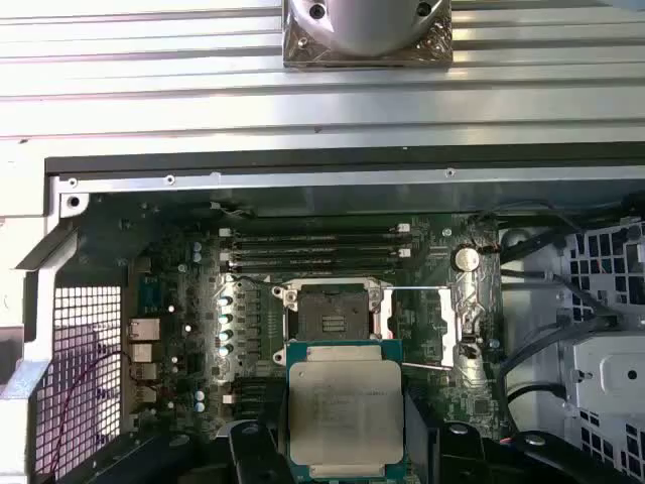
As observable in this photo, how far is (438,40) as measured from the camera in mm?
366

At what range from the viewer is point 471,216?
13.44 inches

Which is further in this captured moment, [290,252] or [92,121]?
[92,121]

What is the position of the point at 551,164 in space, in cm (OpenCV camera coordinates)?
(11.3, -4.0, 19.4)

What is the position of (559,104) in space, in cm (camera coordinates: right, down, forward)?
(22.3, -13.2, 36.8)

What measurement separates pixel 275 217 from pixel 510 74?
0.258 metres

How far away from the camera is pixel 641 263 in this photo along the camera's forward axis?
0.862 feet

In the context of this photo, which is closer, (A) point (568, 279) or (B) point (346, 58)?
(A) point (568, 279)

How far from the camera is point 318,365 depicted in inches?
6.01

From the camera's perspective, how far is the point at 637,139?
35.9 centimetres

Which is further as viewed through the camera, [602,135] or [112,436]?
[602,135]

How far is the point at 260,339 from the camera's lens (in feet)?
1.103

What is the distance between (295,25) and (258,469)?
380 mm

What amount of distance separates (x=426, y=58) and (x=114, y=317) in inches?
13.59

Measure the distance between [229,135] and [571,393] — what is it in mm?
344

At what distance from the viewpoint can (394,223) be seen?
0.341m

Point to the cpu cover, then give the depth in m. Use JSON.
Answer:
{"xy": [418, 323], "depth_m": 0.335}

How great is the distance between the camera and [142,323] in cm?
31.1
